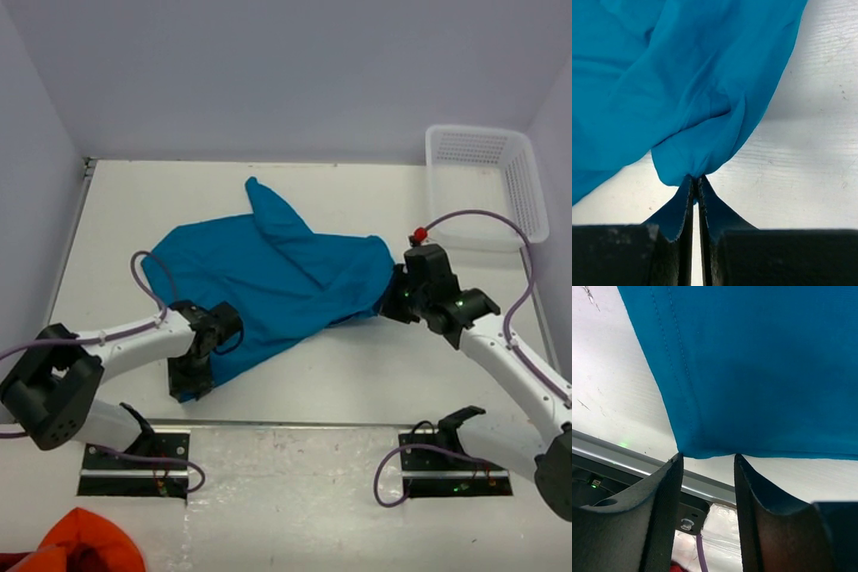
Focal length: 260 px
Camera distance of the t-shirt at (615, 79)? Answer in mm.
284 millimeters
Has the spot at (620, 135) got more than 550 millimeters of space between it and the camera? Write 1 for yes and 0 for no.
0
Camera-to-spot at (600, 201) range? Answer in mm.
343 millimeters
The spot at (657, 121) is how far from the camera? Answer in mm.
270 millimeters
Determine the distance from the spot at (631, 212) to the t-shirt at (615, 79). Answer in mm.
165 millimeters
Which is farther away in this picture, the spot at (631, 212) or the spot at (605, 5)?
the spot at (631, 212)
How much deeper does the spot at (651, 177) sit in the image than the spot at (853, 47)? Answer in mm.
97 millimeters
